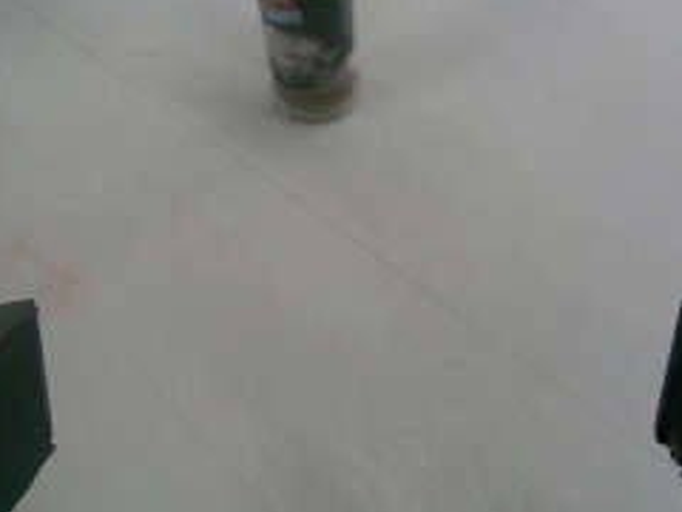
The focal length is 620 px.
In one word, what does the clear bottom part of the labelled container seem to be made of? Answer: Glass or plastic
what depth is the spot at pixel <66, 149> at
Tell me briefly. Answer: Depth: 28 cm.
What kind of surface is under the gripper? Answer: A whitish, lightly creased surface
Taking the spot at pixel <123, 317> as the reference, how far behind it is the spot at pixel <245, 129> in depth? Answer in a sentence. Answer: I'd say 6 cm.
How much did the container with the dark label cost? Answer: I can't tell its price from the photo.
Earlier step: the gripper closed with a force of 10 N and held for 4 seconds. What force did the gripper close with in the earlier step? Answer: 10 N
